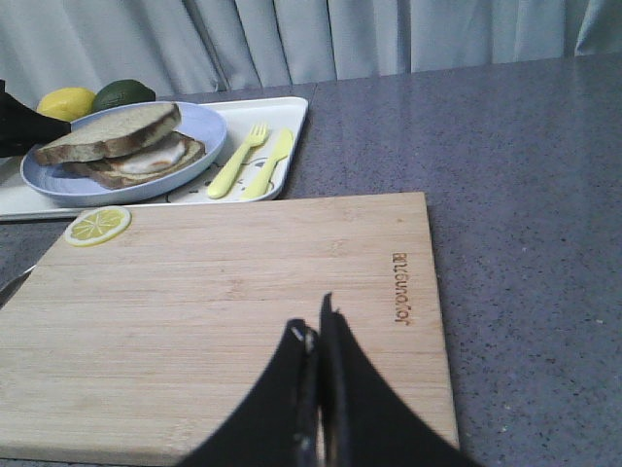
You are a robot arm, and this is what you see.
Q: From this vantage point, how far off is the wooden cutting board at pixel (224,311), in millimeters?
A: About 334 mm
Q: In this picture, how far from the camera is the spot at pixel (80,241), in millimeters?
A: About 428 mm
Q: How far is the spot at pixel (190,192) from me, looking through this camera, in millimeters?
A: About 513 mm
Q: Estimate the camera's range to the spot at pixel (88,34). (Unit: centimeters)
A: About 74.6 cm
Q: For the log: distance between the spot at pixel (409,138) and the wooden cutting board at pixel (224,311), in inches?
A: About 12.6 in
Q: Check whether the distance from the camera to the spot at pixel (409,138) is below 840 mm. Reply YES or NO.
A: YES
